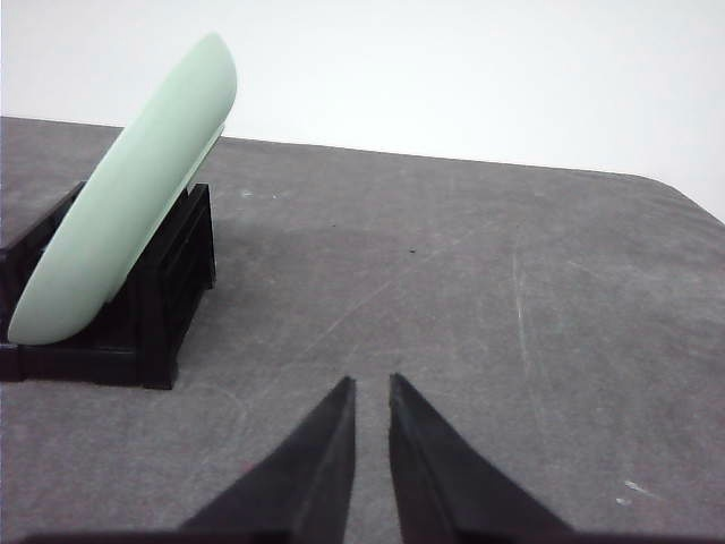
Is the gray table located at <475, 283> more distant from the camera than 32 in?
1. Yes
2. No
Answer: 2
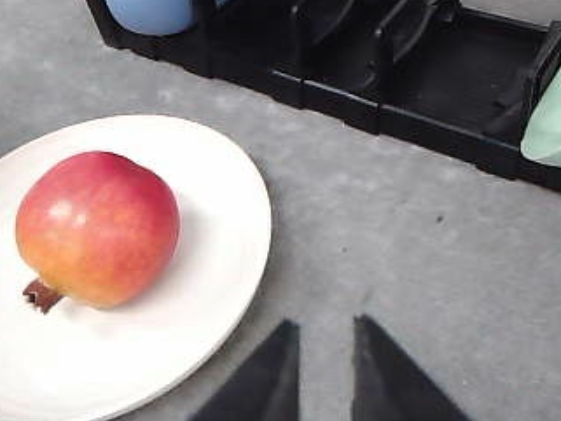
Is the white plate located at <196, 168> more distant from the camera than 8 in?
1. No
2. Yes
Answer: 2
